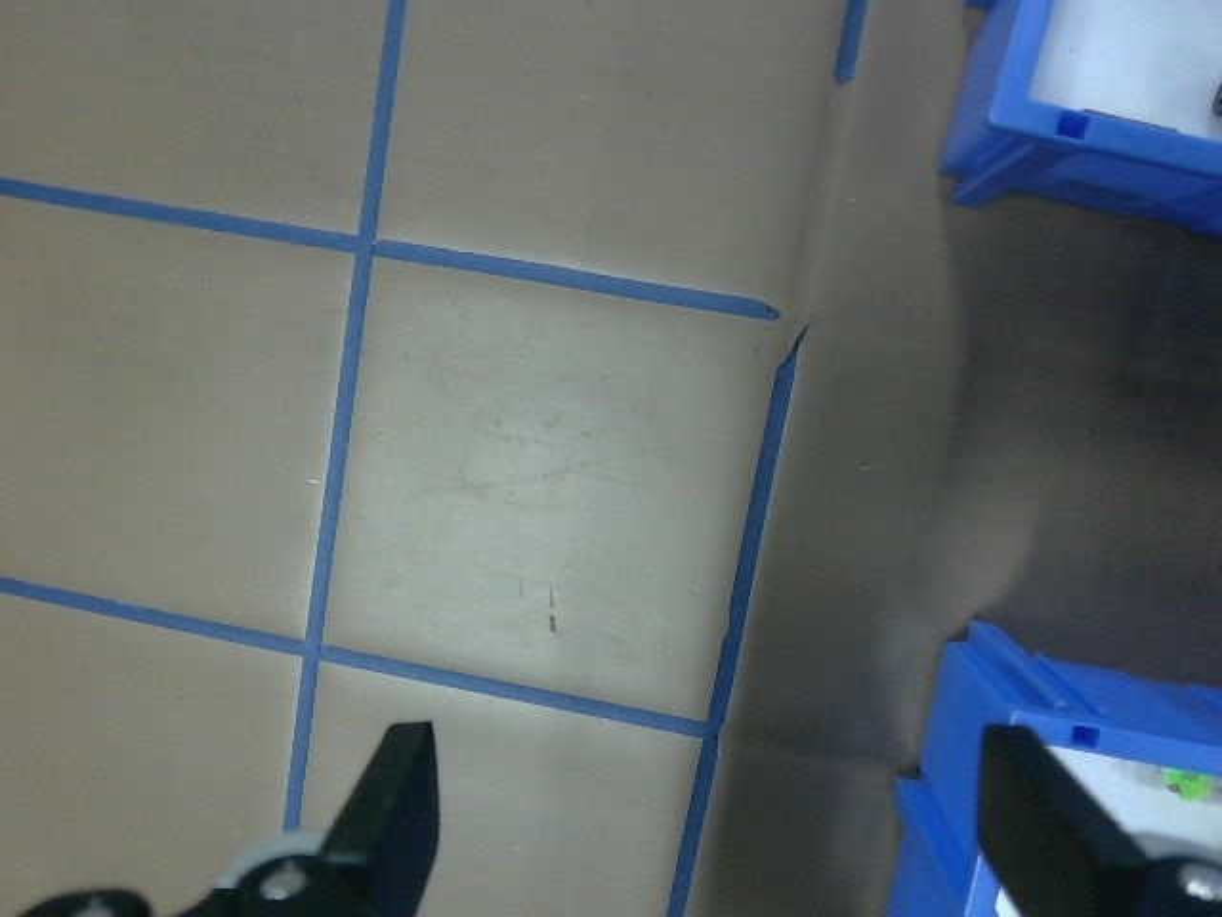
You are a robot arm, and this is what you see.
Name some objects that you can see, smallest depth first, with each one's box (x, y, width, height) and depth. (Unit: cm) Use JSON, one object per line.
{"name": "blue plastic bin", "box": [943, 0, 279, 235], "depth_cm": 35.1}
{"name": "green object", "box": [1165, 768, 49, 34], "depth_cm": 42.0}
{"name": "blue plastic bin", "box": [888, 623, 334, 294], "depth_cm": 42.7}

